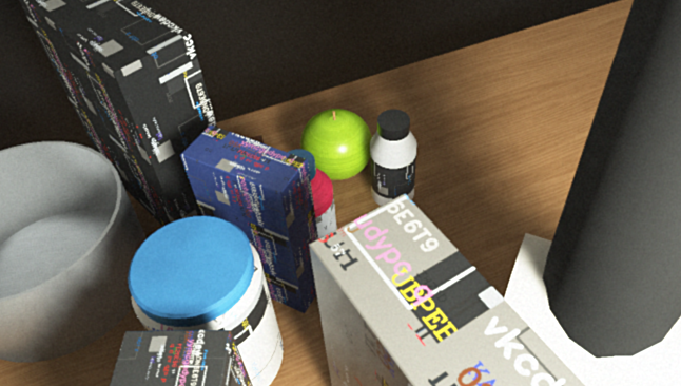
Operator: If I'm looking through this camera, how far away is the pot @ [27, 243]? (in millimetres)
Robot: 595 millimetres
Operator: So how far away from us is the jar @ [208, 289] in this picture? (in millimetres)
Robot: 385 millimetres
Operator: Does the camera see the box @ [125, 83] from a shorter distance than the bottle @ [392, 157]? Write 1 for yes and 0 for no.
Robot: 1
